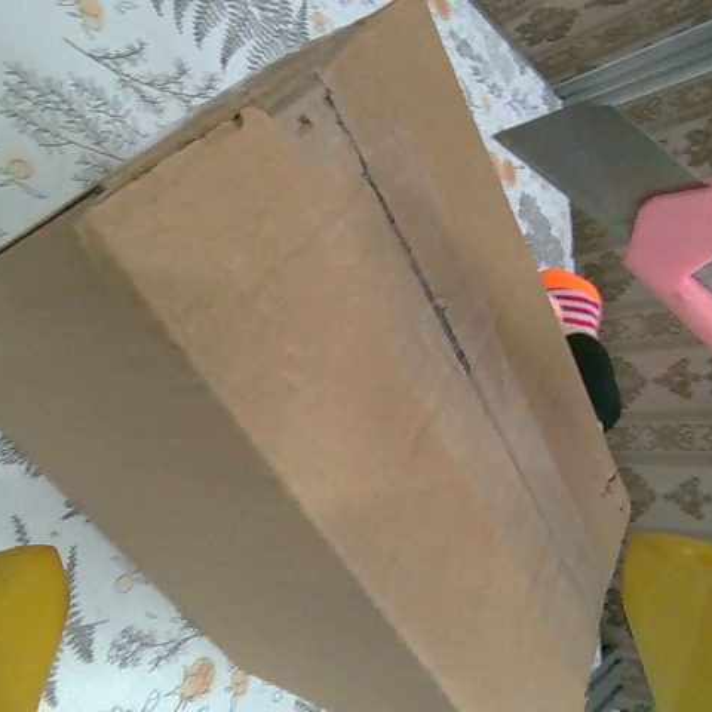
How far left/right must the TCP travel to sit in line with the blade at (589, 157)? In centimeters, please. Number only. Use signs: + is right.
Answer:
+4.9
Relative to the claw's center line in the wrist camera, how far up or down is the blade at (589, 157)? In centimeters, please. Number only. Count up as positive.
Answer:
+5.8
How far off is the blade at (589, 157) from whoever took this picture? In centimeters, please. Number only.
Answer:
11.2
